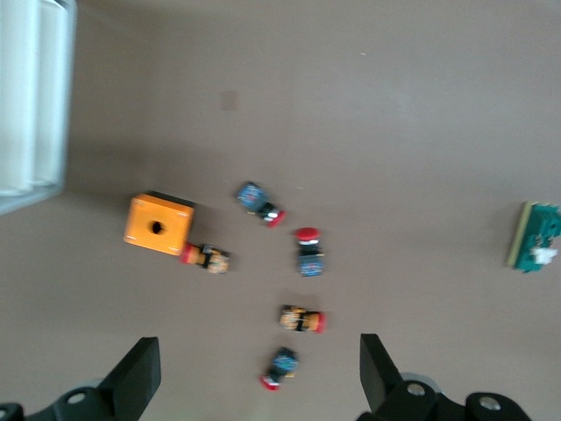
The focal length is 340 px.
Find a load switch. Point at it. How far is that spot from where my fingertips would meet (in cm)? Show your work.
Where the fingertips would meet: pixel (261, 342), depth ≈ 16.4 cm
Load switch: pixel (536, 238), depth ≈ 56.6 cm
Ahead = object depth − fingertip depth = 56.6 − 16.4 = 40.2 cm
Right of the fingertips ≈ 43.7 cm
Down from the fingertips ≈ -2.2 cm
Total distance = √(ahead² + right² + down²) = √(40.2² + 43.7² + (-2.2)²) = 59.4 cm
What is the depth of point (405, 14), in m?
0.494
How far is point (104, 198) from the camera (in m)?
0.548
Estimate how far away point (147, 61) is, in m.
0.496
